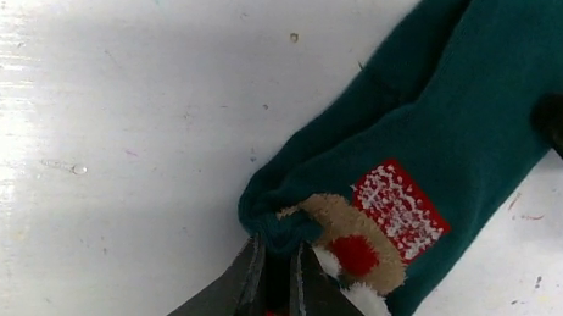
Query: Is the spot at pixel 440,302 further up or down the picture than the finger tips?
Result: The spot at pixel 440,302 is further down in the picture.
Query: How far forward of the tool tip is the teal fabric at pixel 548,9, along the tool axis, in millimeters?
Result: 85 millimetres along the approach axis.
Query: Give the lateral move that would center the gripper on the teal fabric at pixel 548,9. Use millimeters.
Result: About 97 millimetres to the right.
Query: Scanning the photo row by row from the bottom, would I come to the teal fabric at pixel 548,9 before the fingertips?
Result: No.
